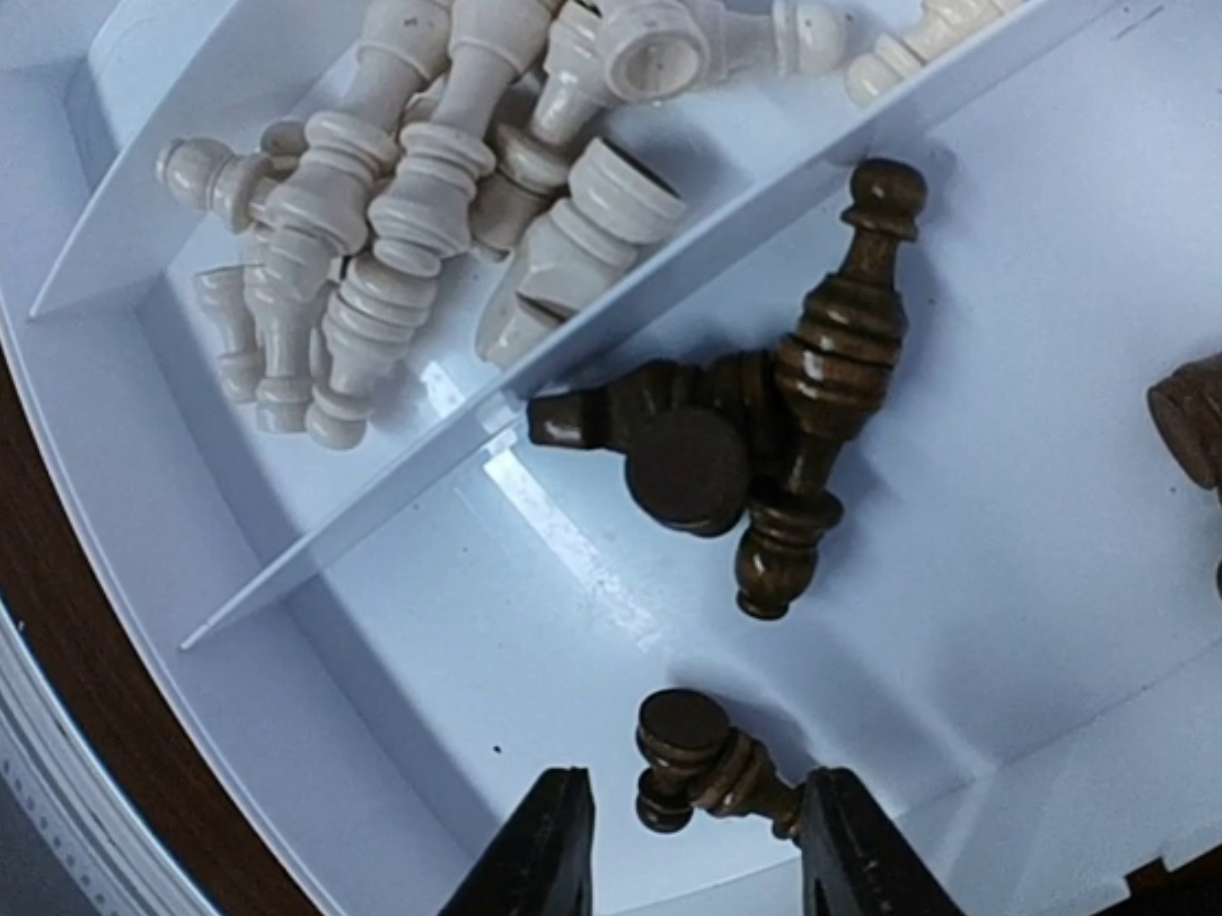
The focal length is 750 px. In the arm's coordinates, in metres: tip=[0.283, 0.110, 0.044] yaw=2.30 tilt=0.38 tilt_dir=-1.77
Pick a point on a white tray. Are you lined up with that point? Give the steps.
White tray: pixel (1027, 549)
Going straight down, the gripper lands at: (729, 725)
Error right in the picture ~ 0.046 m
Error up in the picture ~ 0.030 m
Picture right, in the arm's axes = (cos(yaw), sin(yaw)) = (cos(2.30), sin(2.30)) = (-0.666, 0.746)
Picture up, in the arm's axes = (-sin(yaw), cos(yaw)) = (-0.746, -0.666)
Move = error right * picture right + error up * picture up = 0.046 * (-0.666, 0.746) + 0.030 * (-0.746, -0.666) = (-0.053, 0.014) m
Goal = tip + move = (0.283, 0.110) + (-0.053, 0.014) = (0.230, 0.124) m
Length of the move = sqrt((-0.053)**2 + 0.014**2) = 0.055 m
Lined up (within 0.02 m)? 0.055 >= 0.02, so no
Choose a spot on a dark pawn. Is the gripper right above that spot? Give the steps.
Dark pawn: pixel (707, 756)
Going straight down, the gripper lands at: (729, 725)
Error right in the picture ~ -0.003 m
Error up in the picture ~ -0.004 m
Picture right, in the arm's axes = (cos(yaw), sin(yaw)) = (cos(2.30), sin(2.30)) = (-0.666, 0.746)
Picture up, in the arm's axes = (-sin(yaw), cos(yaw)) = (-0.746, -0.666)
Move = error right * picture right + error up * picture up = -0.003 * (-0.666, 0.746) + (-0.004) * (-0.746, -0.666) = (0.005, 0.000) m
Goal = tip + move = (0.283, 0.110) + (0.005, 0.000) = (0.288, 0.110) m
Length of the move = sqrt(0.005**2 + 0.000**2) = 0.005 m
Lined up (within 0.02 m)? 0.005 < 0.02, so yes
